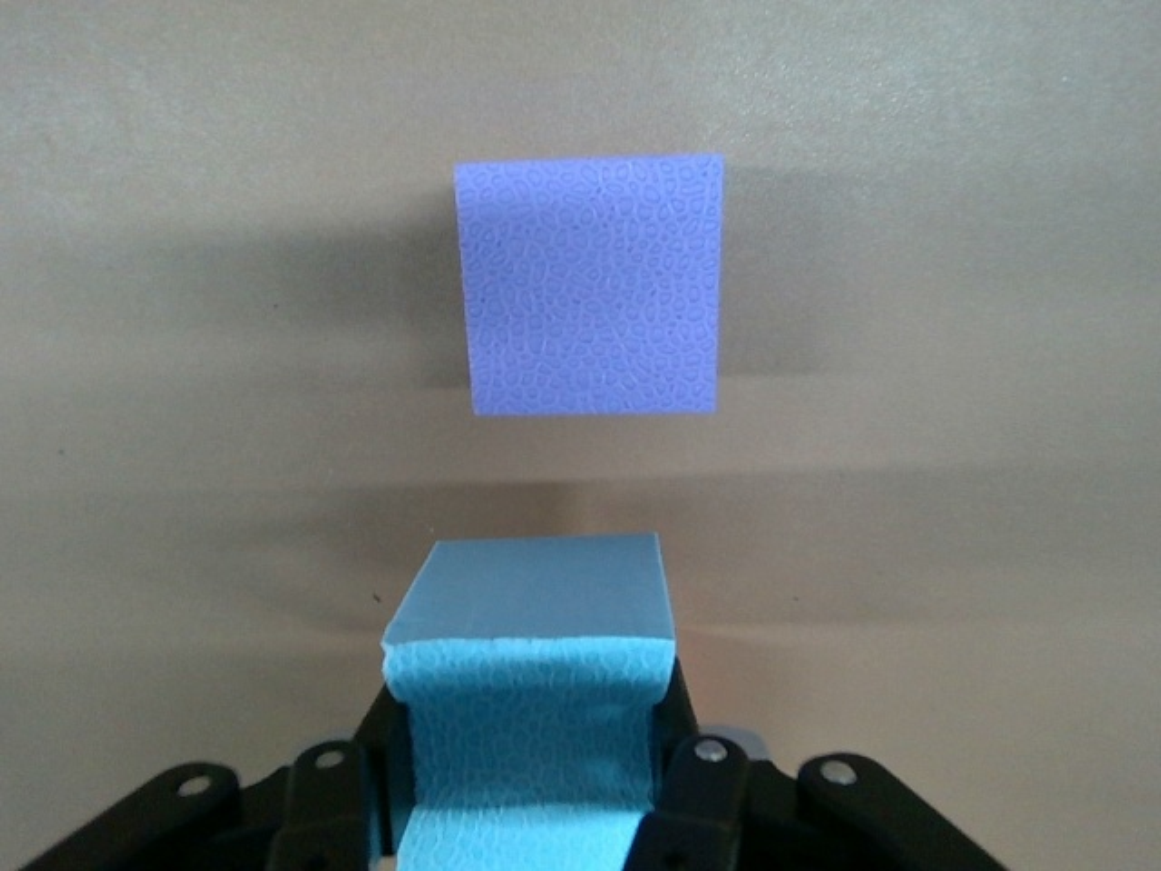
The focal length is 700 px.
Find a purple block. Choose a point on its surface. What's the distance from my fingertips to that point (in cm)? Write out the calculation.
Where the fingertips would meet: at (538, 694), depth: about 16.4 cm
Purple block: at (590, 254), depth: about 16.3 cm
Forward = object depth - fingertip depth = 16.3 - 16.4 = -0.1 cm
Right of the fingertips: about 1.2 cm
Down from the fingertips: about -10.2 cm
Distance = sqrt(forward^2 + right^2 + down^2) = sqrt((-0.1)^2 + 1.2^2 + (-10.2)^2) = 10.3 cm
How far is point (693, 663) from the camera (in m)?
0.272
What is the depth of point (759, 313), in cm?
22.4
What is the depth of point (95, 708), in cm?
30.0
